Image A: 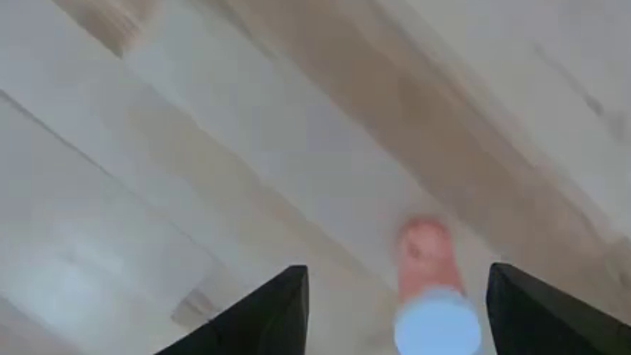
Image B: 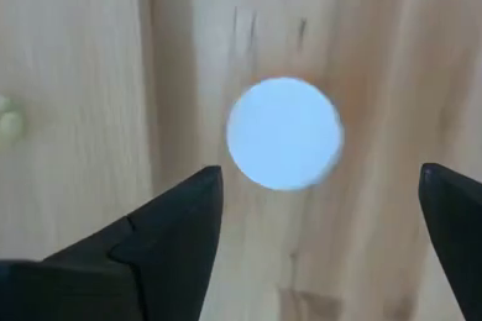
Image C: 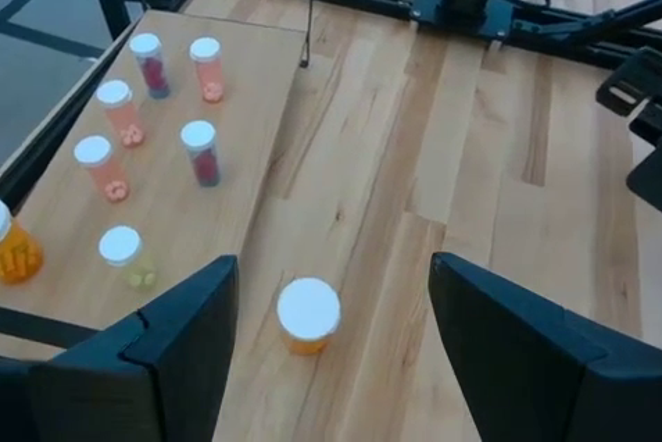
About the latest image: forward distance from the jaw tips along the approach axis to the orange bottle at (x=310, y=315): 17.3 cm
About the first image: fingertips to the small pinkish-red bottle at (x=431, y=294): 3.6 cm
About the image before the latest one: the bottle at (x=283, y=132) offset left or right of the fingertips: 1.1 cm to the left
